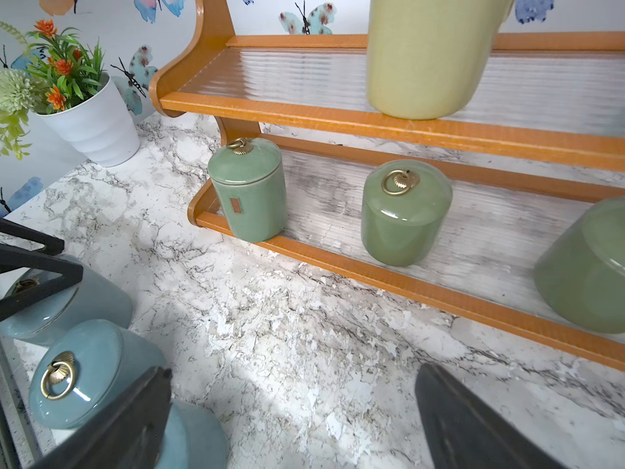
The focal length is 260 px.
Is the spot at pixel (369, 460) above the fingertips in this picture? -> no
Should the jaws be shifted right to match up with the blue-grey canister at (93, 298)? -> no
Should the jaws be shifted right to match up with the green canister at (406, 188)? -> yes
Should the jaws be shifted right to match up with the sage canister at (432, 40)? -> yes
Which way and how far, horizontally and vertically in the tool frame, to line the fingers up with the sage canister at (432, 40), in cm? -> right 8.0; up 11.3
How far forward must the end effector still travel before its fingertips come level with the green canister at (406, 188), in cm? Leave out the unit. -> 15.1
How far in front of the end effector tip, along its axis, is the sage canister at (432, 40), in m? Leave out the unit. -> 0.116
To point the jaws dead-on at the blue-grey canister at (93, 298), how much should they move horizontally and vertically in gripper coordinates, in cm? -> left 19.6; down 8.5
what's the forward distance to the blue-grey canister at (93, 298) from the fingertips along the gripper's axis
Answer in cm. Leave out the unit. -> 14.3
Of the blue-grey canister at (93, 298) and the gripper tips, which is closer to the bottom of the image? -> the gripper tips
